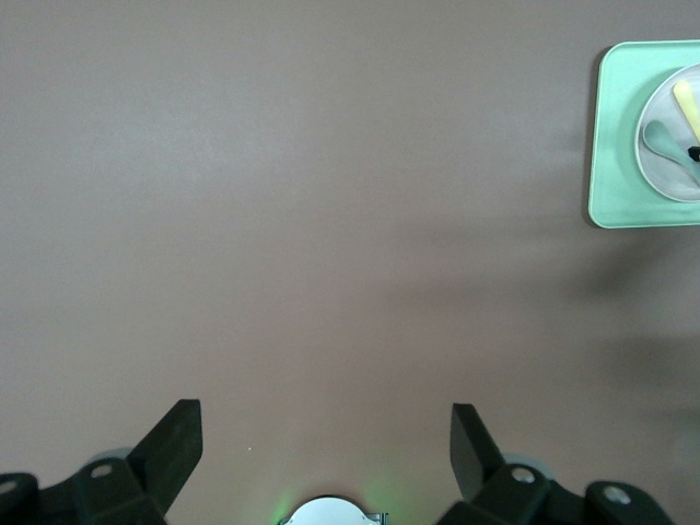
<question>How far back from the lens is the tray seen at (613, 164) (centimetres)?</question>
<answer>64.1</answer>
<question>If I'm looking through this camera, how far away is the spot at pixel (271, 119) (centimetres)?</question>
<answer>60.8</answer>
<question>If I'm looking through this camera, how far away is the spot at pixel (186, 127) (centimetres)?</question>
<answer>60.4</answer>
